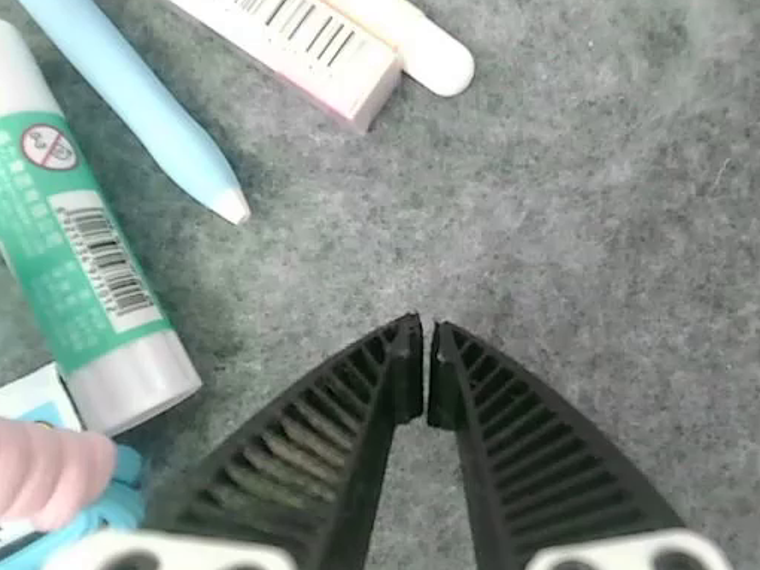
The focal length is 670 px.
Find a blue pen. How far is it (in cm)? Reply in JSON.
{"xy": [121, 82], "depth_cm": 13.2}
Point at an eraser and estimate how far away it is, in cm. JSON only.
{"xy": [248, 3], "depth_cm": 12.7}
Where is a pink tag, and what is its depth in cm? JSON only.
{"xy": [39, 469], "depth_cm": 10.1}
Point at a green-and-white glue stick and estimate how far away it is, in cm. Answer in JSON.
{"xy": [70, 252], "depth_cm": 12.0}
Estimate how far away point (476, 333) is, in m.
0.134
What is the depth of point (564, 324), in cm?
13.5
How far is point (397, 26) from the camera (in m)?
0.128
